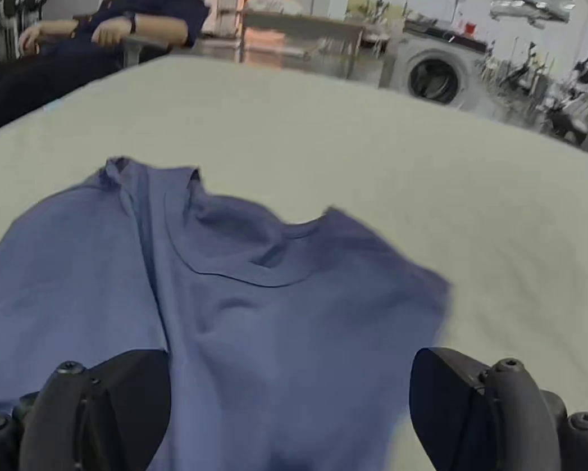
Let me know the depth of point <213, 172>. 0.381 m
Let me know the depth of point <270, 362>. 0.205 m
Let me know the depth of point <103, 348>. 0.190 m
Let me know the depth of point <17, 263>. 0.216 m
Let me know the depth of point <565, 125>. 3.386 m
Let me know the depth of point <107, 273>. 0.231 m
